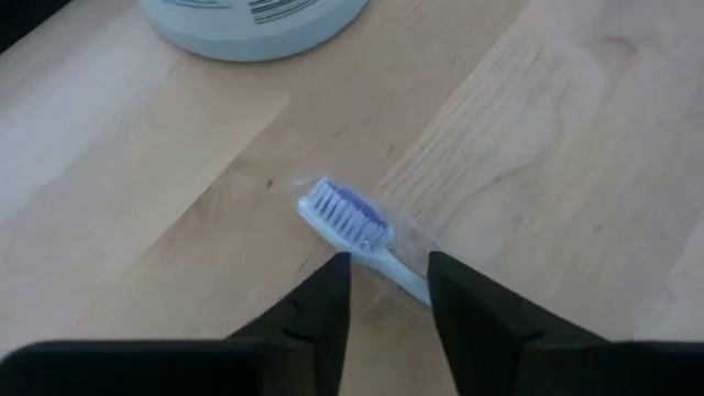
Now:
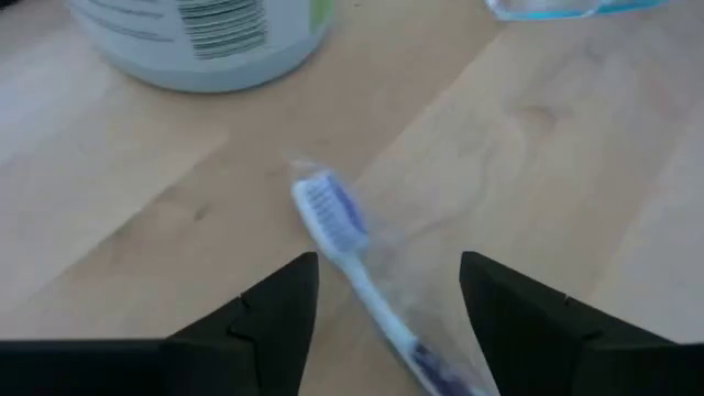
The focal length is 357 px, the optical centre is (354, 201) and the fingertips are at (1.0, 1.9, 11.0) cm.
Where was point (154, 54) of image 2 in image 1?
[213, 24]
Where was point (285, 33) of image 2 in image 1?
out of view
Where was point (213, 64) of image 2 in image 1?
[270, 28]
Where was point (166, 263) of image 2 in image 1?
[244, 231]
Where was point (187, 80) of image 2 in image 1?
[245, 49]
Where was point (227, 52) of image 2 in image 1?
[283, 13]
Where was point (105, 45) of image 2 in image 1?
[164, 22]
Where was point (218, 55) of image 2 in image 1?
[274, 17]
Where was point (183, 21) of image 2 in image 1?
out of view
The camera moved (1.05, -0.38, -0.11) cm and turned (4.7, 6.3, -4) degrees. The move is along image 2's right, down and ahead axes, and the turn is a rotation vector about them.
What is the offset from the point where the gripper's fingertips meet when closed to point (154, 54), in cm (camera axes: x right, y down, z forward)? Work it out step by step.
Match in image 1: (213, 24)
Lens distortion: small
Corrected for the turn = (213, 24) rotated by (-4.7, -6.3, 4) degrees = (184, 41)
Parallax in x = 184 − 154 = 30 px
Pixels from centre = 184 − 354 = -170 px
Depth = (focal length × move right − pixels from centre × move ahead) / parallax = (357 × 1.05 − (-170) × (-0.11)) / 30 = (374.85 − 18.7) / 30 = 356.15 / 30 = 11.9 cm
Right of the camera ≈ -6.8 cm
Down from the camera ≈ -5.0 cm
From the fingertips = (right, down, depth) − fingertips = (-6.8, -5.0, 11.9) − (1.0, 1.9, 11.0) = (-7.8, -6.9, 0.9) cm
Would the fingertips close on that exact spot? no
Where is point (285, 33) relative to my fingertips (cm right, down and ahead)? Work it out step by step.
Match in image 1: out of view, so can't triangulate
Estimated depth ≈ 12.8 cm
Right of the camera = (x − centre x) × depth / focal length = (285 − 354) × 12.8 / 357 = -2.5 cm
Down from the camera = (y − centre y) × depth / focal length = (33 − 201) × 12.8 / 357 = -6.0 cm
From the fingertips = (right, down, depth) − fingertips = (-2.5, -6.0, 12.8) − (1.0, 1.9, 11.0) = (-3.5, -7.9, 1.8) cm
Would the fingertips close on that exact spot? no
